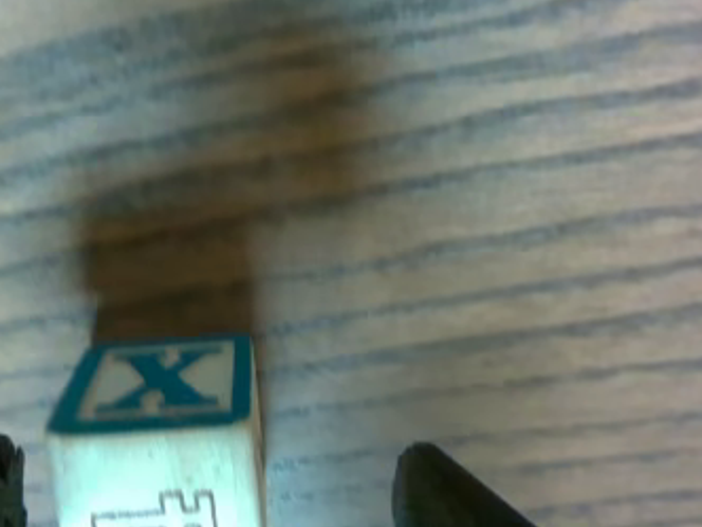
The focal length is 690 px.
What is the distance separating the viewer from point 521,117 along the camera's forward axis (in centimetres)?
11.5

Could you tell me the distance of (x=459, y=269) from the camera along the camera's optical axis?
0.401ft

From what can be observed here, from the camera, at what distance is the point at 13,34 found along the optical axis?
10.0cm

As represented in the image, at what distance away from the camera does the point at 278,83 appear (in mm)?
108

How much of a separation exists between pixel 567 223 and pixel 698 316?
0.030 metres

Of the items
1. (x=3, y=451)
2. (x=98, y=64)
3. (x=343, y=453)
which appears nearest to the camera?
(x=3, y=451)

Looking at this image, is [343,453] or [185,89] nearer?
[185,89]

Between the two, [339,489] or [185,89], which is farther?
[339,489]

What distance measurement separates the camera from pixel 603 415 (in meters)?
0.135

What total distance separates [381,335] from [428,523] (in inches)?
1.64

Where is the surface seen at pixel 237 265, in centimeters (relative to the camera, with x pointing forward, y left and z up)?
(11.7, 2.0, 0.0)

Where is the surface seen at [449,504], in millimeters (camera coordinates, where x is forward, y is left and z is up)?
(79, -10, -26)

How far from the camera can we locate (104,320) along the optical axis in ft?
0.383

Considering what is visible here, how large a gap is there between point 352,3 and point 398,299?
50 mm

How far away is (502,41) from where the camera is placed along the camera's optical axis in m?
0.111

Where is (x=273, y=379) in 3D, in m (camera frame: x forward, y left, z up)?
(0.124, 0.014, -0.021)

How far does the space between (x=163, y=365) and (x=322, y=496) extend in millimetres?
46

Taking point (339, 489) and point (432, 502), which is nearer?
point (432, 502)

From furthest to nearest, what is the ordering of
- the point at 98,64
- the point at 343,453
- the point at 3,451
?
the point at 343,453, the point at 98,64, the point at 3,451

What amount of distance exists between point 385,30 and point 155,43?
0.119 ft

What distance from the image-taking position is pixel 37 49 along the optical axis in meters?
0.101

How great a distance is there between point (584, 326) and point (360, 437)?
44 mm

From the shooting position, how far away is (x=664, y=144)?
0.120 metres
